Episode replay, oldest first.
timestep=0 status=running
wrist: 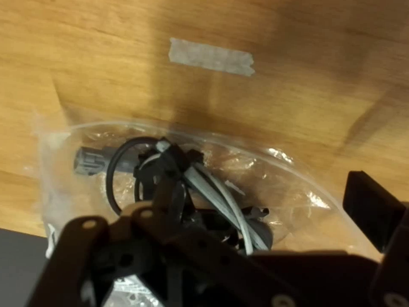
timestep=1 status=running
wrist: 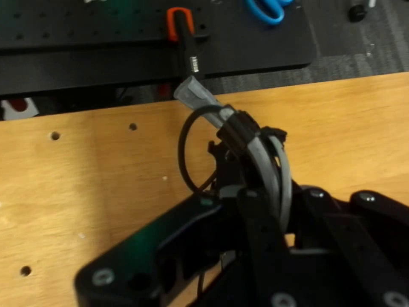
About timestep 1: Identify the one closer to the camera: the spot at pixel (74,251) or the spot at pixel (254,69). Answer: the spot at pixel (74,251)
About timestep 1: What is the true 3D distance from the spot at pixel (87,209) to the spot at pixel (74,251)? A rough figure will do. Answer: roughly 42 mm
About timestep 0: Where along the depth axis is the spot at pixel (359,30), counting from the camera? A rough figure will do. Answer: roughly 125 mm
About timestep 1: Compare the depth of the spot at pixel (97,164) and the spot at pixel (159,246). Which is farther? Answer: the spot at pixel (97,164)
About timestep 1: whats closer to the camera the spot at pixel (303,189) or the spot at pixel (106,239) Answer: the spot at pixel (303,189)
